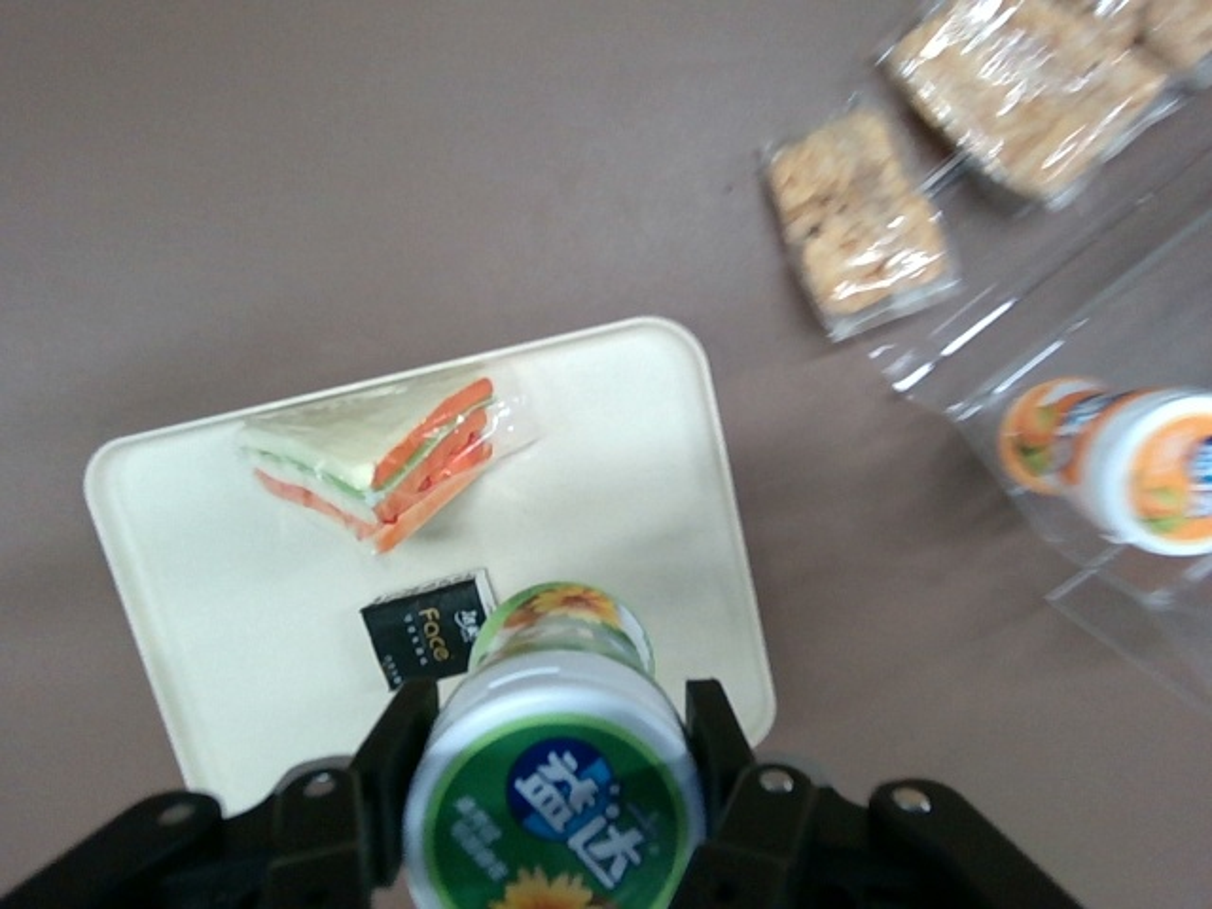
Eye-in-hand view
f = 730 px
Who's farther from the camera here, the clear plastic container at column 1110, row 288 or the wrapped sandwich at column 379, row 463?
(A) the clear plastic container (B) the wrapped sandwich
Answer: (A)
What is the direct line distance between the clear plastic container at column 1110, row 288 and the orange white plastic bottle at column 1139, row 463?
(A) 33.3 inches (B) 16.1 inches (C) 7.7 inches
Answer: (C)
